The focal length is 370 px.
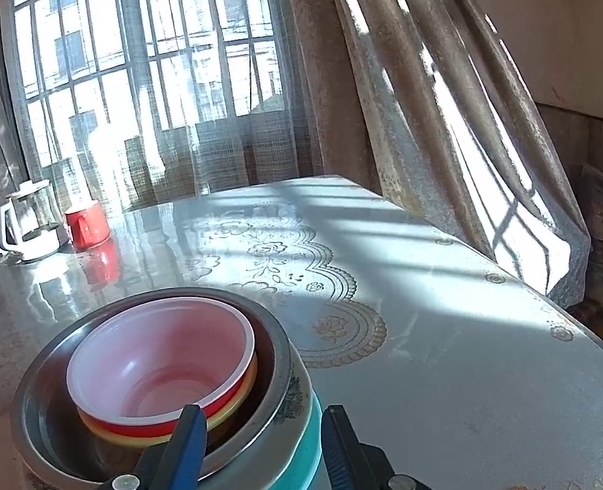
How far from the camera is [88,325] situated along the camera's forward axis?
0.754 feet

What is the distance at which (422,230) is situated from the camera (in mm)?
561

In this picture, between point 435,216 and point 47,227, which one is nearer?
point 47,227

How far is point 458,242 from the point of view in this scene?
0.510 m

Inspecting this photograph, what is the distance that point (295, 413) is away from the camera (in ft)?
0.609

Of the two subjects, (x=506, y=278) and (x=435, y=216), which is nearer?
(x=506, y=278)

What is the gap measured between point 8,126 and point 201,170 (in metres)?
0.727

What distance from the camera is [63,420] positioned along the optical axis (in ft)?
0.557

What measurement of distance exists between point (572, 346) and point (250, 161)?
1.121 metres

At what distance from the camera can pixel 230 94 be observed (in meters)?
1.150

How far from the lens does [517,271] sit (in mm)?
1063

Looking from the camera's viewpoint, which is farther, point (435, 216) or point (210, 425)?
point (435, 216)

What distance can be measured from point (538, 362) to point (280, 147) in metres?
1.081

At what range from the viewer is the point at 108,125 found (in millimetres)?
1109

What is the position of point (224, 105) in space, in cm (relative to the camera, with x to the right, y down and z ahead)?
(-24.3, -48.1, 115.8)

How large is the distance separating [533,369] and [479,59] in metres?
1.119

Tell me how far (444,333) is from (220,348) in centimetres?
20.7

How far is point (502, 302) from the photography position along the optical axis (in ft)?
1.165

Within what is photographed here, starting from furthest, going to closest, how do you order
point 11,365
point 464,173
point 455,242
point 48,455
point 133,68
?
point 133,68, point 464,173, point 455,242, point 11,365, point 48,455

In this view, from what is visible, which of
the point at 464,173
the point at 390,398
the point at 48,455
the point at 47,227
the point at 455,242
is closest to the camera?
the point at 48,455

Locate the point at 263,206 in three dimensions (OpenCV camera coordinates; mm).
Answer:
(-79, -82, 769)

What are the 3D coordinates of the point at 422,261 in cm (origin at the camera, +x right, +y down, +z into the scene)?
(15.7, 1.6, 45.8)

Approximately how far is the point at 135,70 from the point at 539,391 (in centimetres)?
137.4
